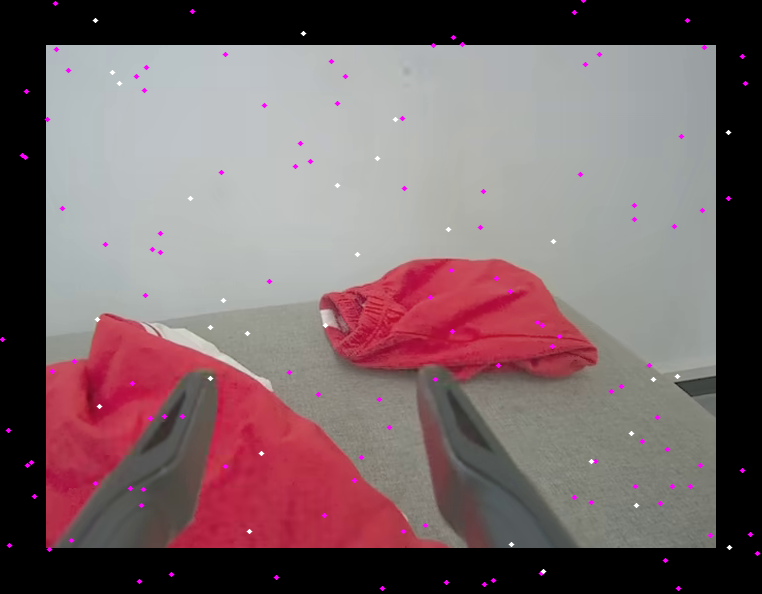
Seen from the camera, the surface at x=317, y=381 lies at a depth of 37.0 cm.
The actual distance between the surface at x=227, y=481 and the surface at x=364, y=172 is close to 48.8 cm.
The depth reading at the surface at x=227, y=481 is 23.1 cm.
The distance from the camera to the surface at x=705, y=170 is 74.7 cm.
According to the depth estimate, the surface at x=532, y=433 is 32.3 cm from the camera.
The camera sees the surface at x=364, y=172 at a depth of 65.2 cm.
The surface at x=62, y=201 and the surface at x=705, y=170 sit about 83.7 cm from each other.
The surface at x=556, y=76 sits 66.2 cm from the camera.
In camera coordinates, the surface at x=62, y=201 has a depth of 58.5 cm.
